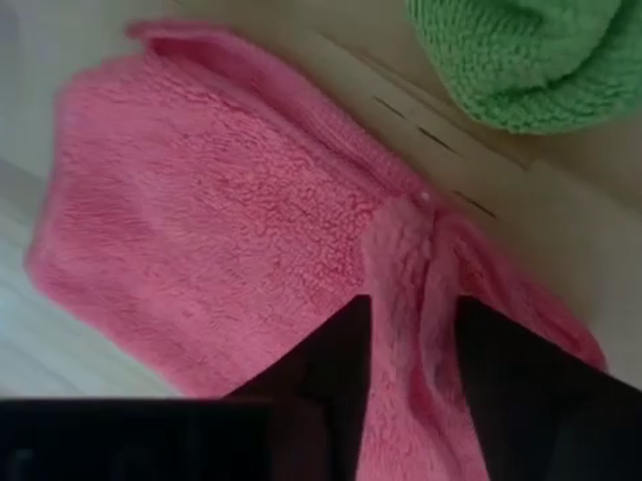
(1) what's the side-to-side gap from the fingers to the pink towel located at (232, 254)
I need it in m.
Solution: 0.06 left
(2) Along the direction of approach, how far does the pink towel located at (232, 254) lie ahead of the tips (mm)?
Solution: 45
